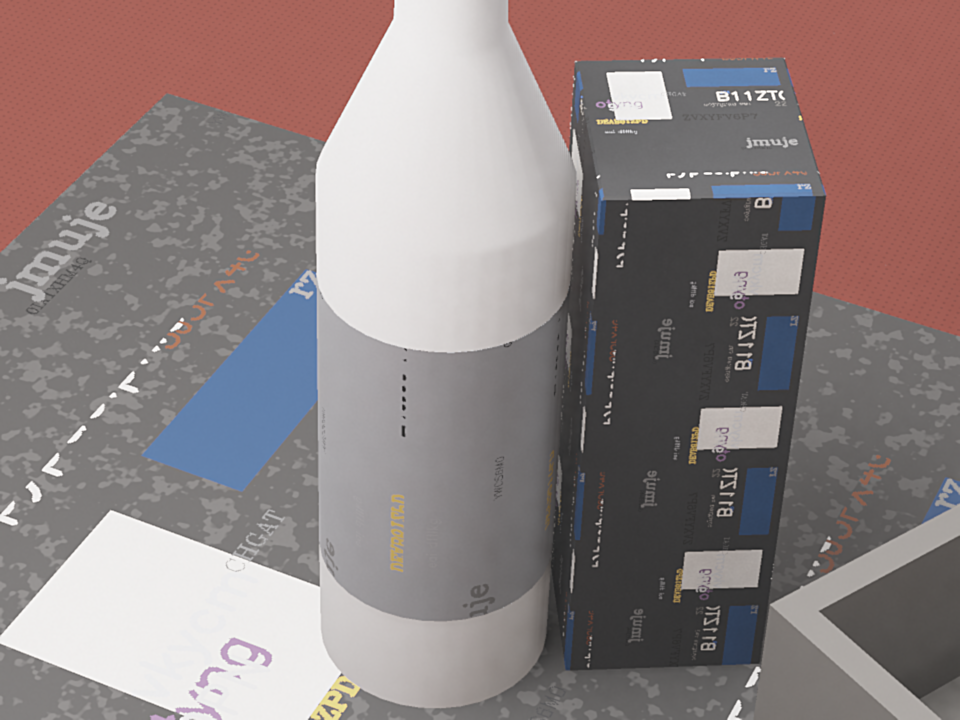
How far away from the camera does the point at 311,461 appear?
0.946 meters

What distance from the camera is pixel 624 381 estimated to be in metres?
0.791

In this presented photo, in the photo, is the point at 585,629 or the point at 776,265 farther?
the point at 585,629

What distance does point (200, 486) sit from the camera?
36.77 inches

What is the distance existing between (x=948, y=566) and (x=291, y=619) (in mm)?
220

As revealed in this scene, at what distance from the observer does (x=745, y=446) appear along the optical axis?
812 millimetres

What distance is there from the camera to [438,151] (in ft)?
2.392

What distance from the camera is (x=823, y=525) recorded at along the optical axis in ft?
3.047

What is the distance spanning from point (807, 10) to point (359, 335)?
2.218 meters

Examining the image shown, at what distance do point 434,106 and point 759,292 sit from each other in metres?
0.117

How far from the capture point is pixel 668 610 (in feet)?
2.805

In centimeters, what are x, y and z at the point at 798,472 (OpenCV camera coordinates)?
(11.5, 4.1, 95.0)

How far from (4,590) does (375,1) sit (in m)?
2.066

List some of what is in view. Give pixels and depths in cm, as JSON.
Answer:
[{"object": "box", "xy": [680, 356], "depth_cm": 78.6}]

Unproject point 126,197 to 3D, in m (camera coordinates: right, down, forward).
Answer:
(-0.143, -0.066, 1.065)

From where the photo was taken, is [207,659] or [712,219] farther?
[207,659]

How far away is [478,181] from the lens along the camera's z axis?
733 mm
